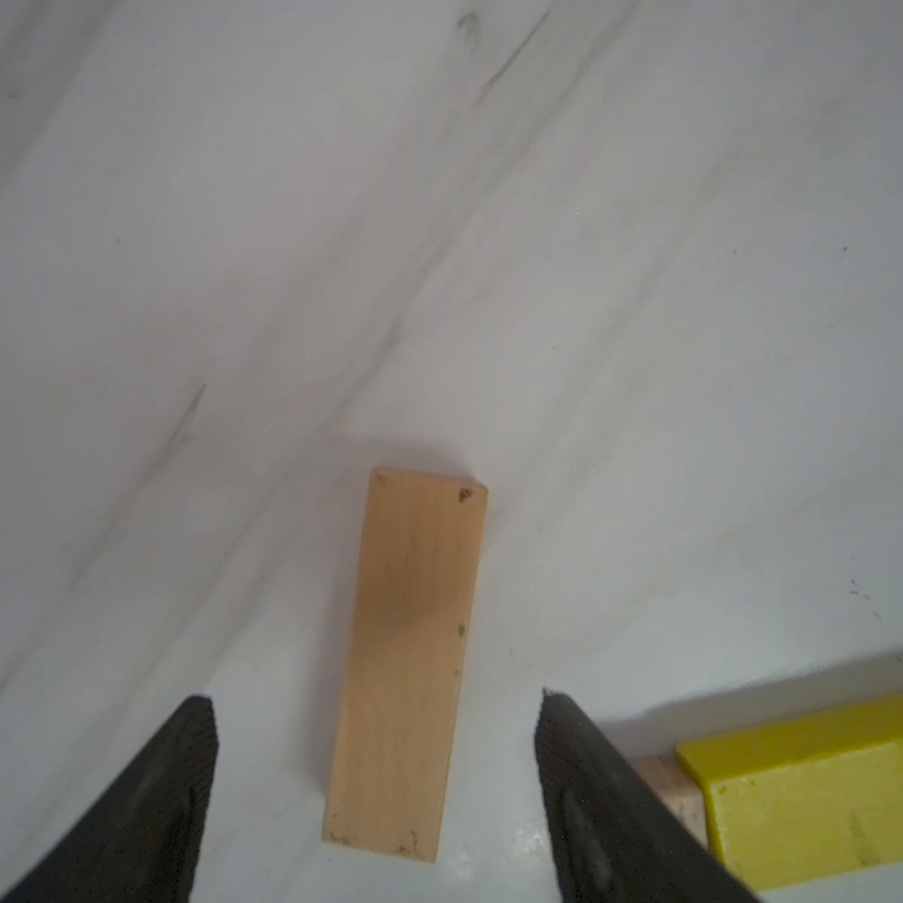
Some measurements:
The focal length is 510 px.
Prompt: Do you know how wide the beige block is? Spell it out.
Response: Three centimetres

Prompt: The length of the beige block is what? Spell it out.
Response: Nine centimetres

